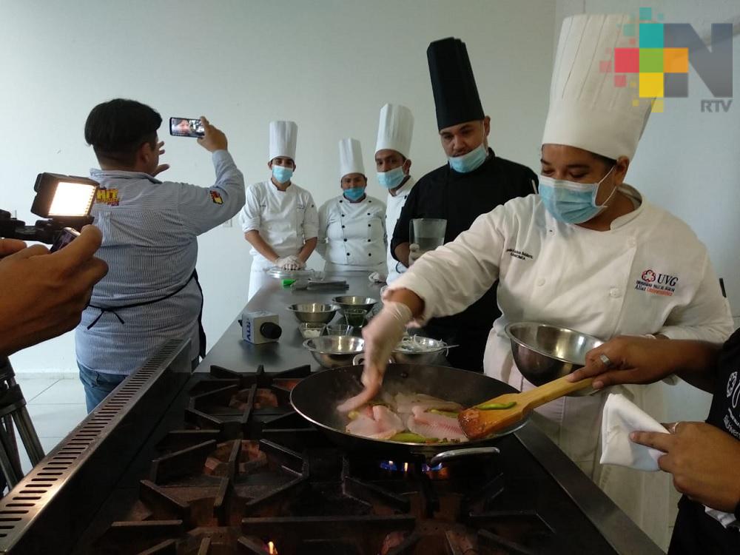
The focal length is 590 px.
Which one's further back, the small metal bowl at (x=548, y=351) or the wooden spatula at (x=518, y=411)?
The small metal bowl.

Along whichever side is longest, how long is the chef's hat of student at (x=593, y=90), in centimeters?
27.6 centimetres.

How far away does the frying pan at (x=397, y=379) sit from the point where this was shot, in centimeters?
113.6 centimetres.

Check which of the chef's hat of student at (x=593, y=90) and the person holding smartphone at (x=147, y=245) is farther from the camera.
The person holding smartphone.

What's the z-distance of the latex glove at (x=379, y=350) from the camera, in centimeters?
100.7 centimetres.

